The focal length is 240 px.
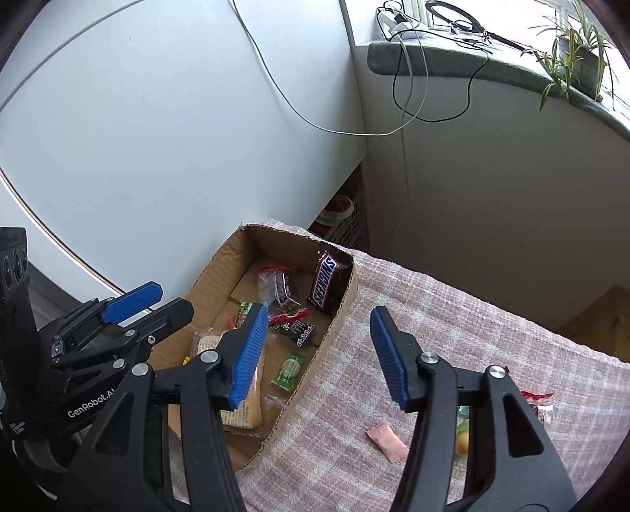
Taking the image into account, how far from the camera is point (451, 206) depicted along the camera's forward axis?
1.876ft

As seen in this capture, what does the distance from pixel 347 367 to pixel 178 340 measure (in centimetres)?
20.8

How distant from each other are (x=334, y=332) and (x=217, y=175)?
0.249 meters

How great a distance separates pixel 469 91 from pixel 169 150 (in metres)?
0.525

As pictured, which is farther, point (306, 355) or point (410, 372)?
point (306, 355)

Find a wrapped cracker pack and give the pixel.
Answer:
(240, 410)

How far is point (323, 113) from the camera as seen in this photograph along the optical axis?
427 millimetres

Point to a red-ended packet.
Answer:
[538, 398]

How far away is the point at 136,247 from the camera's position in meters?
0.232

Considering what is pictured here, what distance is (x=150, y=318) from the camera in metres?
0.116

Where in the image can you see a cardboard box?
[347,303]

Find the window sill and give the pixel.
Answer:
[453,63]

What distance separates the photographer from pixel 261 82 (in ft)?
0.950

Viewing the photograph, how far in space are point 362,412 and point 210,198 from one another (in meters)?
0.321

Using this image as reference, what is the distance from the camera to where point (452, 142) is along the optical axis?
44.6cm

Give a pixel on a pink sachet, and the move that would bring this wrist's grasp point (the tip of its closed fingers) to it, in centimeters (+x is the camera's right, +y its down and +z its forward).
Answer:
(388, 441), offset (6.9, 15.1, 4.4)

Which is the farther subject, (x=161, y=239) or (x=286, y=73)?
(x=286, y=73)

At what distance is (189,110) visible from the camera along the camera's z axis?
227 mm

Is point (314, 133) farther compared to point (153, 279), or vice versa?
point (314, 133)

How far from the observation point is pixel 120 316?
135 mm

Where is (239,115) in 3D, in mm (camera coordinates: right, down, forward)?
(-107, -185, 288)

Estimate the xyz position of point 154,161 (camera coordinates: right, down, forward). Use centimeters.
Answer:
(-18.5, -10.0, 21.8)
